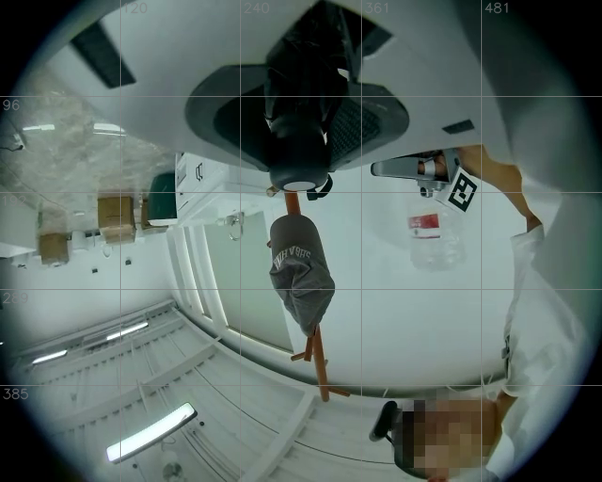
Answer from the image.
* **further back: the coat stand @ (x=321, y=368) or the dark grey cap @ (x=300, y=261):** coat stand
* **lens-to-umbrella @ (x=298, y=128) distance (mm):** 92
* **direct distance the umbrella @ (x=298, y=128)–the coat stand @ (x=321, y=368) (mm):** 579
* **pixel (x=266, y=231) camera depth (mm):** 1335
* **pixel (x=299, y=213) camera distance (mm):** 339
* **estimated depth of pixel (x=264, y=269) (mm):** 1461
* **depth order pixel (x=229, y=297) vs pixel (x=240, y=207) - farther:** pixel (x=229, y=297)
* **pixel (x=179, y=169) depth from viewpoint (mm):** 1083
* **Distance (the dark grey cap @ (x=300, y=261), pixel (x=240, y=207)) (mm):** 1126
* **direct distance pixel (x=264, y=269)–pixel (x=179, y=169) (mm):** 1371
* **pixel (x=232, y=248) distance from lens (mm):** 1718
